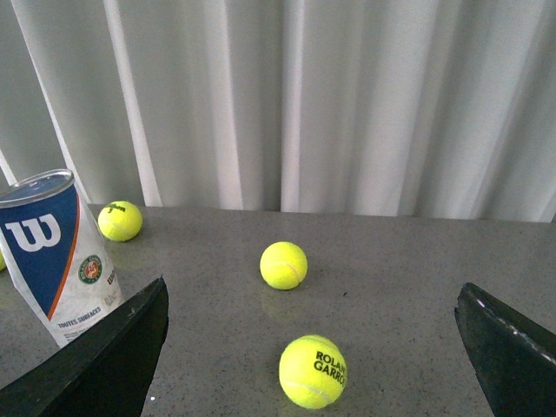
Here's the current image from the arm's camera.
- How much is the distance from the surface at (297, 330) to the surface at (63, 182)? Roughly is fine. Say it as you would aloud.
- Thirty-one centimetres
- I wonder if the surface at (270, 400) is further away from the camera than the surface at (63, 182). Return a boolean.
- True
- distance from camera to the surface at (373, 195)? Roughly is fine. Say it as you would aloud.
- Sixty-nine centimetres
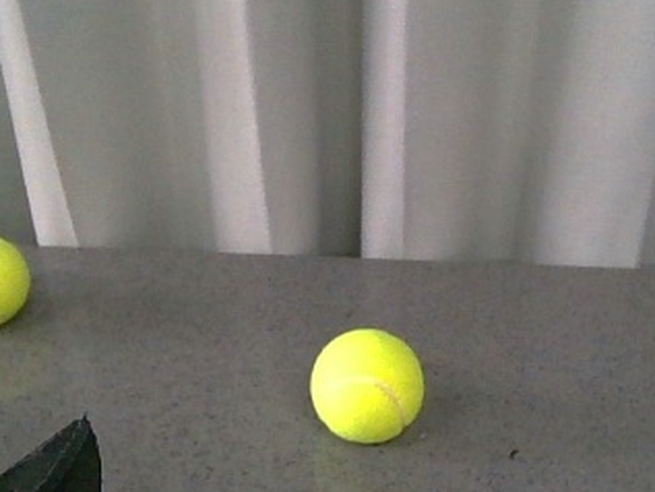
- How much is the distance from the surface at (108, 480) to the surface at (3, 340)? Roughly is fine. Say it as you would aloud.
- Eighteen centimetres
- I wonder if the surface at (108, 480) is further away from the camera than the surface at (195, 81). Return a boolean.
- False
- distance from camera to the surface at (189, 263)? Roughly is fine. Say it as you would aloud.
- Seventy-one centimetres
